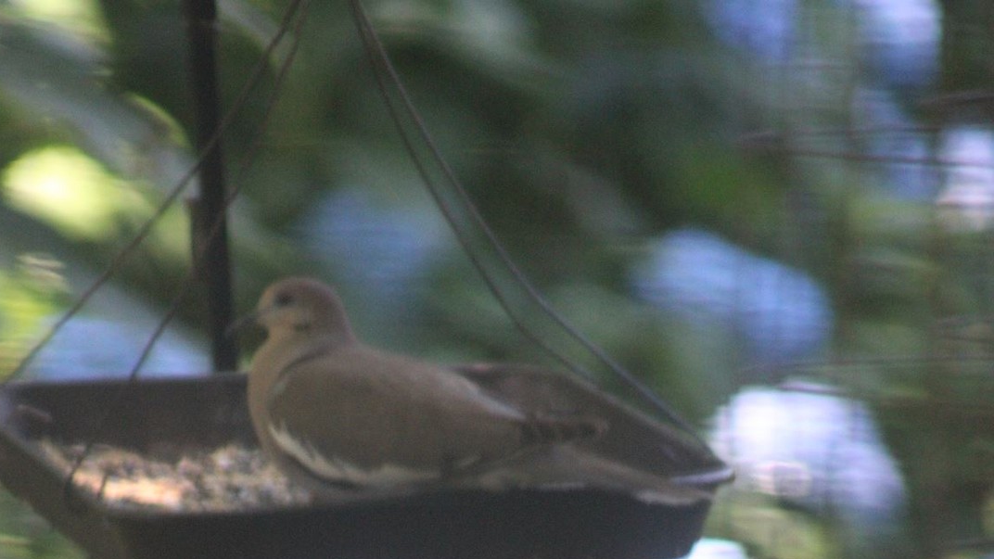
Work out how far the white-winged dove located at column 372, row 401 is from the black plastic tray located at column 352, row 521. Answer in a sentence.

That's roughly 0.10 m.

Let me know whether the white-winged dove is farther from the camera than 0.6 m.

yes

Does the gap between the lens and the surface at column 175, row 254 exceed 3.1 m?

no

